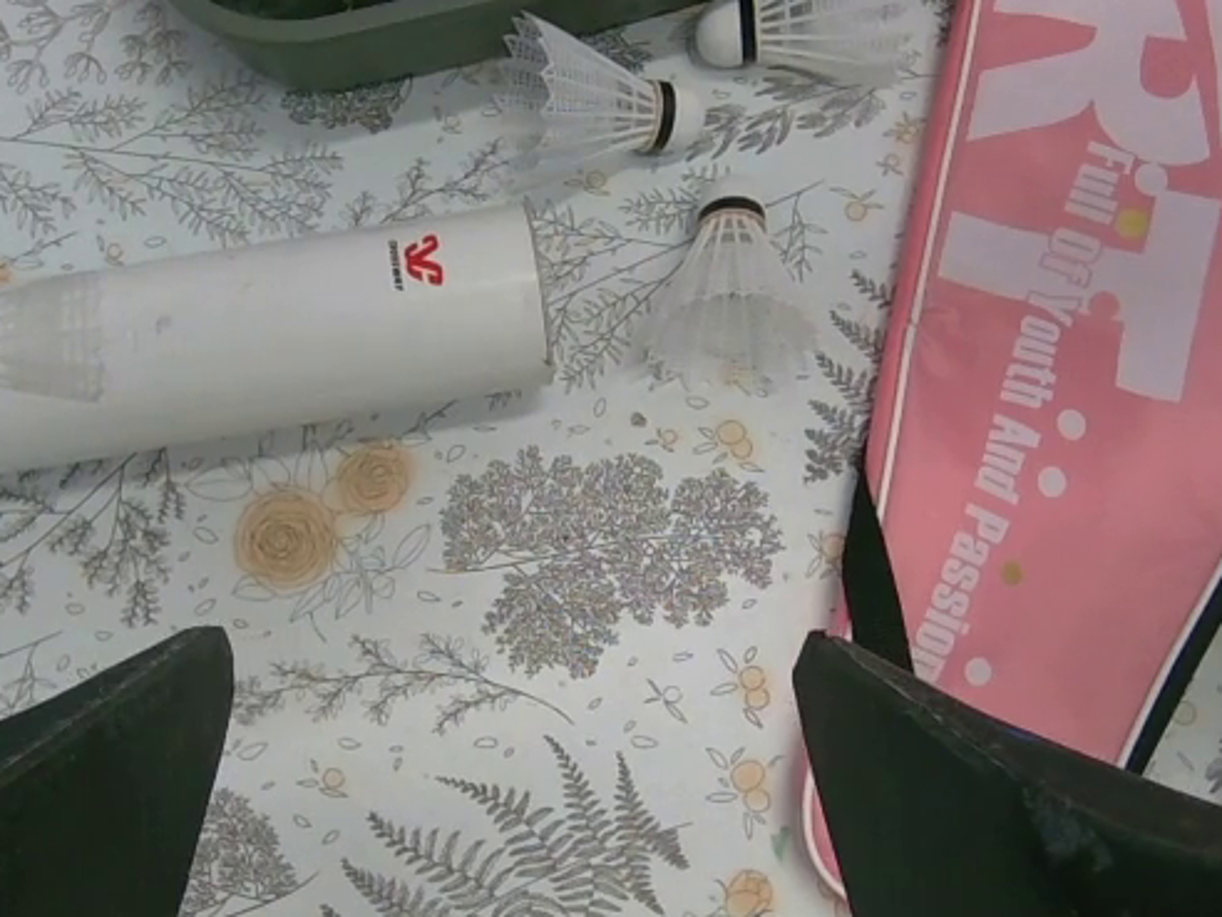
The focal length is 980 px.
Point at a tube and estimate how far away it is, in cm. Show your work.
Position in the image: (244, 329)
Edge pixels: (124, 269), (153, 448)
Apparent size = √((153 − 124)² + (448 − 269)²) = 181 px
Real size ≈ 6.1 cm
Distance from the camera = focal length × real size / apparent size = 980 × 6.1 / 181 = 33.0 cm
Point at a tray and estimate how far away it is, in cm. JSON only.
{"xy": [396, 45], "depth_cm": 36.3}
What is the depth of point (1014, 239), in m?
0.38
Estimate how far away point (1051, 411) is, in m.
0.37
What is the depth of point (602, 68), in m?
0.36
